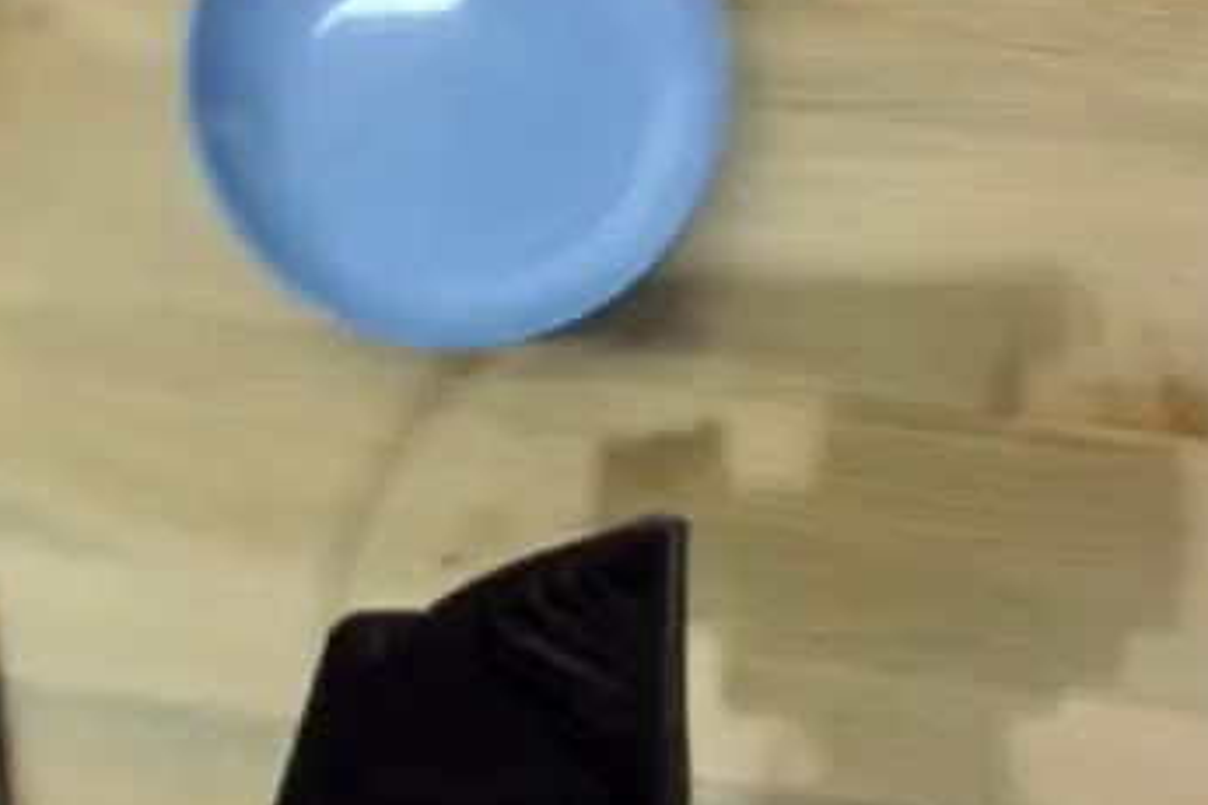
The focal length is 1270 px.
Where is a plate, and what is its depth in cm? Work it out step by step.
Location: (456, 82)
Endpoints: (187, 96), (733, 96)
Size in the image = 733 − 187 = 546 px
Real size ≈ 17.8 cm
Depth = focal length × real size ÷ size in the image = 1270 × 17.8 ÷ 546 = 41.4 cm
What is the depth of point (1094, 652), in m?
0.430
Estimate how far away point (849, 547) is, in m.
0.433
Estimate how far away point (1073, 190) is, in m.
0.425
